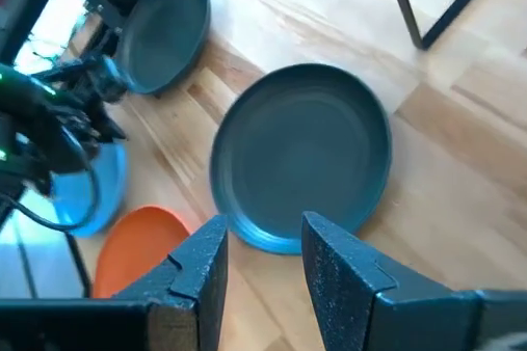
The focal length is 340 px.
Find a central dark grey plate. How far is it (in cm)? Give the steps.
Location: (301, 156)
Opposite edges: (212, 191), (388, 124)
Span in the image = sqrt((388 - 212)**2 + (191 - 124)**2) = 188 px
Actual span ~ 19.6 cm
Depth = focal length * actual span / span in the image = 340 * 19.6 / 188 = 35.4 cm
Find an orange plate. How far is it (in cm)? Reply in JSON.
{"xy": [134, 241], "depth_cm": 46.1}
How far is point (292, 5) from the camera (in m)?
0.410
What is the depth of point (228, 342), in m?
0.363
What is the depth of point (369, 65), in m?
0.339
